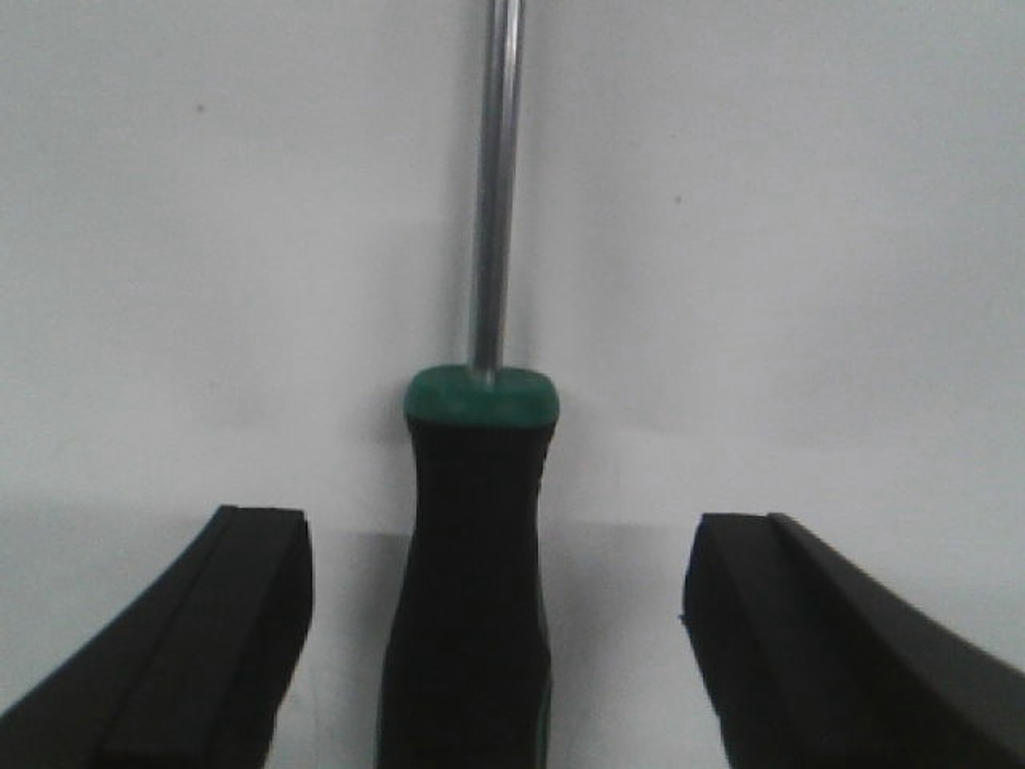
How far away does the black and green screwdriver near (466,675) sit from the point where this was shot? Roughly 0.139m.
